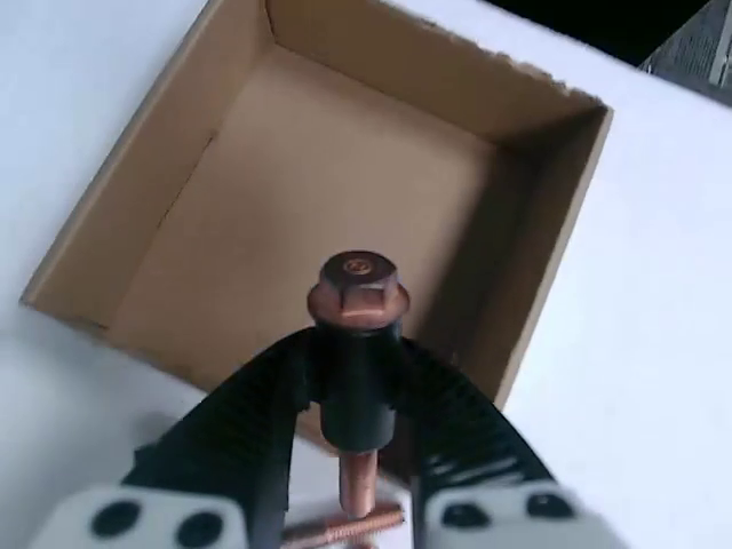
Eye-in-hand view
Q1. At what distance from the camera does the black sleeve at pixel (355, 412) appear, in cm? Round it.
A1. That's 13 cm.

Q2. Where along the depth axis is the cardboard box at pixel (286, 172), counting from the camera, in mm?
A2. About 236 mm.

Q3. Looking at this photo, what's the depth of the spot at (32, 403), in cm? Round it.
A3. Its depth is about 20 cm.

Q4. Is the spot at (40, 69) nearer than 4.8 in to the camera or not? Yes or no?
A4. No.

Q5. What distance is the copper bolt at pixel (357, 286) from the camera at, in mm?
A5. 111 mm.

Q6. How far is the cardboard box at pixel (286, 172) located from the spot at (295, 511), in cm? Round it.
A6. Approximately 14 cm.

